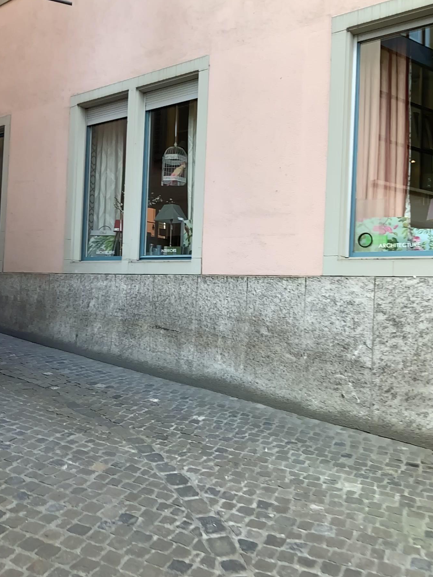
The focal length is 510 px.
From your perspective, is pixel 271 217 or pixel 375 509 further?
pixel 271 217

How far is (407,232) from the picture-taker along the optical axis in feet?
14.6

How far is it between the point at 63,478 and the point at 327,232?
9.58 feet

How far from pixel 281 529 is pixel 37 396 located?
261 cm

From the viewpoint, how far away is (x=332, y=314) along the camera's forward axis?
4.47 m

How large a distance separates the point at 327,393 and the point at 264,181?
206 centimetres

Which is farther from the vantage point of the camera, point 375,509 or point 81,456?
point 81,456

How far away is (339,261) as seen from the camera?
14.8 feet

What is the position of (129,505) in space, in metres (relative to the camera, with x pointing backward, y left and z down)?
(-2.70, 0.45, 1.13)

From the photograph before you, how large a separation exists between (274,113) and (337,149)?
76 centimetres

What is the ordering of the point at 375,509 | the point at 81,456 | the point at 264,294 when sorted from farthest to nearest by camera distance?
1. the point at 264,294
2. the point at 81,456
3. the point at 375,509

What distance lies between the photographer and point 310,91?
184 inches

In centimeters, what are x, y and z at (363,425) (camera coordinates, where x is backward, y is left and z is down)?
(-424, -121, 112)

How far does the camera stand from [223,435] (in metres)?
3.92

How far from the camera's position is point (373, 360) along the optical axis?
13.9ft

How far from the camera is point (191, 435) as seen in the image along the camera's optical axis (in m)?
3.87

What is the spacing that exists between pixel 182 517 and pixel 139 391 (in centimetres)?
234

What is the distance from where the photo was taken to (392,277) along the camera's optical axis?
4.22 metres

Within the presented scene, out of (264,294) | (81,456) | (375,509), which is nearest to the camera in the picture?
(375,509)

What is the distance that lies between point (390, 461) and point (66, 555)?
7.56ft

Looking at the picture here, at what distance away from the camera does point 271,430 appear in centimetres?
411

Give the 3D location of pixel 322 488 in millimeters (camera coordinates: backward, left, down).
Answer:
(-3087, -632, 1188)
